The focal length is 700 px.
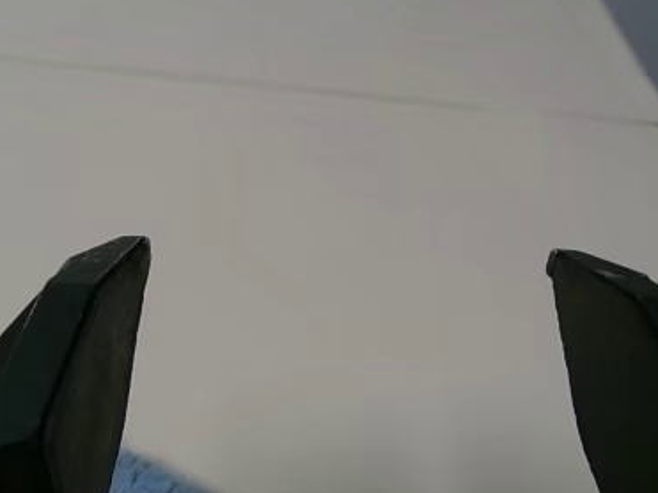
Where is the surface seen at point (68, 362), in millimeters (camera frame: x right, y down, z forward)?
(-31, 14, 81)

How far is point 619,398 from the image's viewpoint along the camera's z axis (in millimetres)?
102

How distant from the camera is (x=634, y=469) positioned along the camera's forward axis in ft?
0.316

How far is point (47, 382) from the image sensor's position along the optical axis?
7.8cm

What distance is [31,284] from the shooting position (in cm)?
27.2

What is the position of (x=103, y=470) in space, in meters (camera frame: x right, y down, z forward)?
(-0.031, 0.031, 0.095)

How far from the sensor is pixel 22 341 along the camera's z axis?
0.274 feet

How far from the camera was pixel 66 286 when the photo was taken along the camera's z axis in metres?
0.093

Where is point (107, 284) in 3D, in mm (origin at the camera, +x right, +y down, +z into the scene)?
(-31, 5, 98)

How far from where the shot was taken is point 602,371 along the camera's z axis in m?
0.108

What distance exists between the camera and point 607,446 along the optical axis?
0.342 ft

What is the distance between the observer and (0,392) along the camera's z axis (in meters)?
0.076
